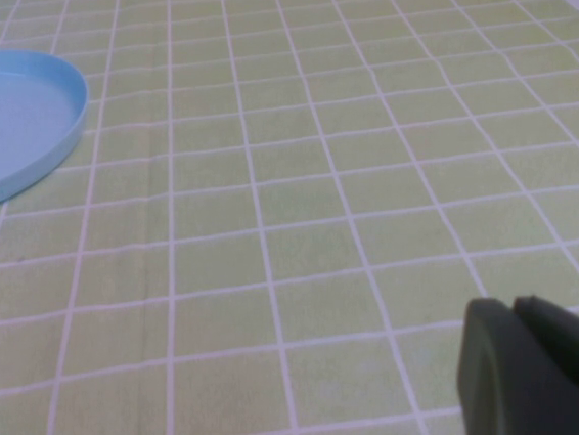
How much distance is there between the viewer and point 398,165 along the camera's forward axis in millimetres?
376

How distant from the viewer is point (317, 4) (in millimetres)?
561

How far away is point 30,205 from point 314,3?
323mm

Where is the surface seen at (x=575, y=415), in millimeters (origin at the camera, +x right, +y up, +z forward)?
(37, -26, 81)

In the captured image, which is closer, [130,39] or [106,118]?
[106,118]

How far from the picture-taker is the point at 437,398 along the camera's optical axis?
0.837 feet

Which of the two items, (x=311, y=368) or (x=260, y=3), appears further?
(x=260, y=3)

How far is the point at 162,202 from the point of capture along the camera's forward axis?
36.1 cm

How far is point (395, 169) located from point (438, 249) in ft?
0.232

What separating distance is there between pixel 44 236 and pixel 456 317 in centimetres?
22.3

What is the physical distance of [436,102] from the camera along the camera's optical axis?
42.8 cm

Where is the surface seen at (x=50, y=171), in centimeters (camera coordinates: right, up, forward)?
(-14.9, 2.9, 38.6)

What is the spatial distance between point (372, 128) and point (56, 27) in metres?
0.321

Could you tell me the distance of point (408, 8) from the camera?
1.788ft

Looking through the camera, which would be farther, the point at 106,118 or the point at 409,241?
the point at 106,118

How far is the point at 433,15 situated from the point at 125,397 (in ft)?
1.344

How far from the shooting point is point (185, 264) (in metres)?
0.321

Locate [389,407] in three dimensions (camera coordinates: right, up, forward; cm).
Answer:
(4.1, -7.8, 25.3)

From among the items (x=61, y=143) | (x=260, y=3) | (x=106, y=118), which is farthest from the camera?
(x=260, y=3)

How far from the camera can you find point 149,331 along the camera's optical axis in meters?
0.289

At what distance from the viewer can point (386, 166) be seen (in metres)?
0.376

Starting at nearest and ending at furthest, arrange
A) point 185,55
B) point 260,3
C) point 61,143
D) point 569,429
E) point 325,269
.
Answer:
point 569,429 → point 325,269 → point 61,143 → point 185,55 → point 260,3

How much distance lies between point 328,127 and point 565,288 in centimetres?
18.0
